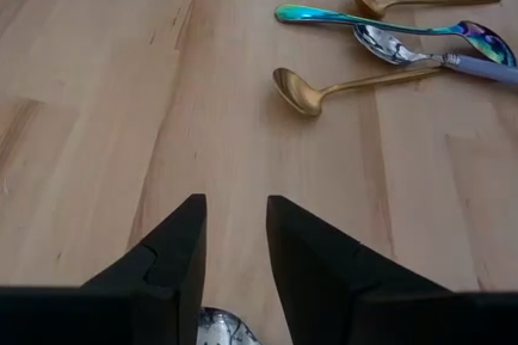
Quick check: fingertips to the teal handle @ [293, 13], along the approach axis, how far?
~21.7 cm.

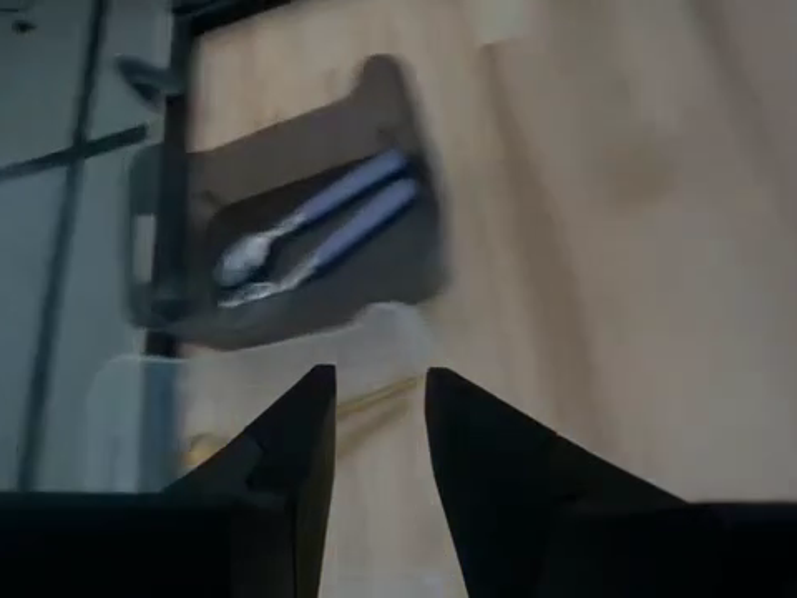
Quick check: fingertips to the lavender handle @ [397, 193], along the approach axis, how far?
~27.4 cm.

